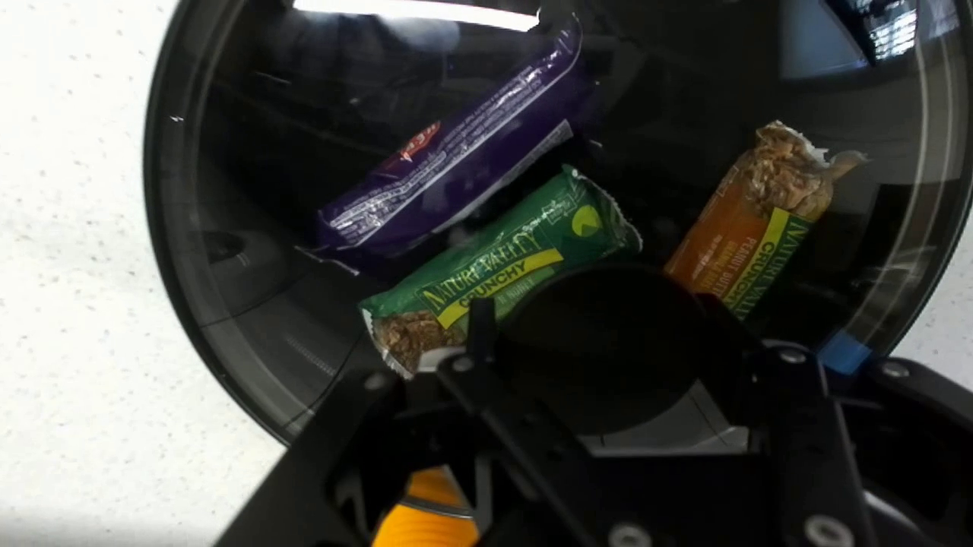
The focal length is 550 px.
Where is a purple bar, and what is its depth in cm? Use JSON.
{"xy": [449, 159], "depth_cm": 21.8}
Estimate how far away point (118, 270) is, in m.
0.272
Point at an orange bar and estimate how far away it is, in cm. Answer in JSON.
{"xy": [745, 235], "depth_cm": 24.1}
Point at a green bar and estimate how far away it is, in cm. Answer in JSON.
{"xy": [508, 257], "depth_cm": 24.4}
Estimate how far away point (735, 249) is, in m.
0.244
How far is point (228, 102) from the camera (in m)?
0.227
